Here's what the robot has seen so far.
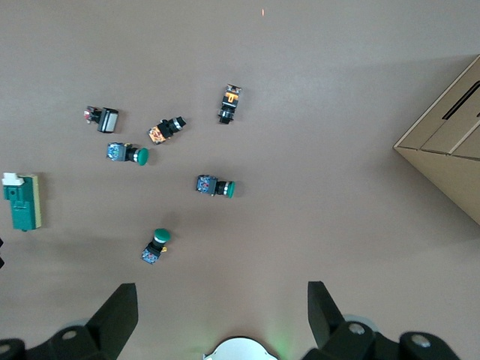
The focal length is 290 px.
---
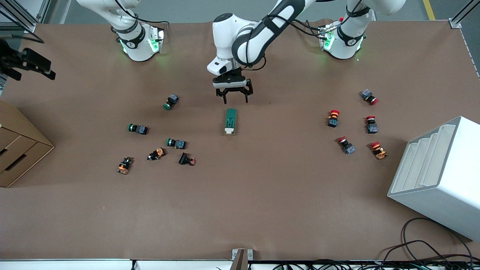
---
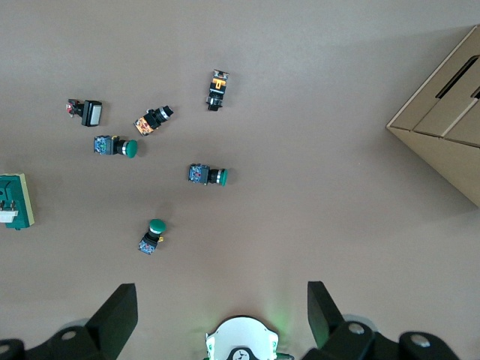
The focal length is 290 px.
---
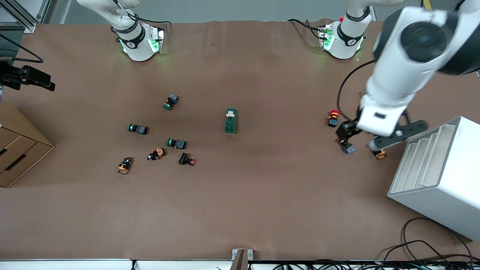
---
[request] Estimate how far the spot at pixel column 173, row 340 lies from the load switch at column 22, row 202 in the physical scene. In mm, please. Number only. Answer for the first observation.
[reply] 476
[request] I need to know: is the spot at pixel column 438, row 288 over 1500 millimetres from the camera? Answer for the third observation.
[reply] Nope.
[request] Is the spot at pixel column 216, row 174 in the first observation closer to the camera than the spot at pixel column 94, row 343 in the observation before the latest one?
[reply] Nope.
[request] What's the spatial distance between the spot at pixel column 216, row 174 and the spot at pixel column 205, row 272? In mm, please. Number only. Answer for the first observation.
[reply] 236
